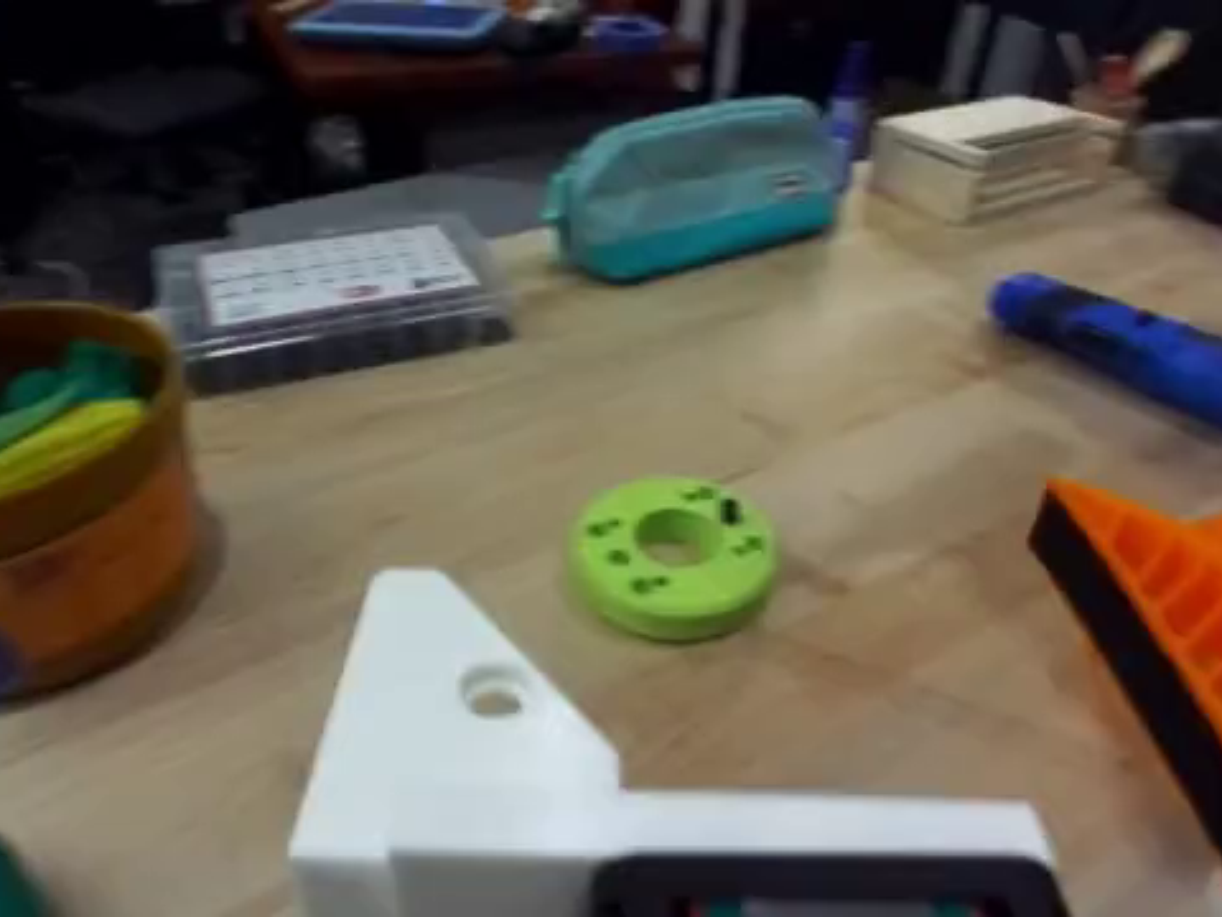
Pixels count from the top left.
To pick up the teal pouch @ column 693, row 187, how wide is it across? (Unit: centimetres) A rough figure will do. Number only. 10
What's the depth of the bright green disc @ column 673, row 554 in this frame? (Unit: centimetres) A rough figure will do. Number only. 42
Depth reading at the orange bucket @ column 34, row 587? (Unit: centimetres) A rough figure will do. Number only. 31
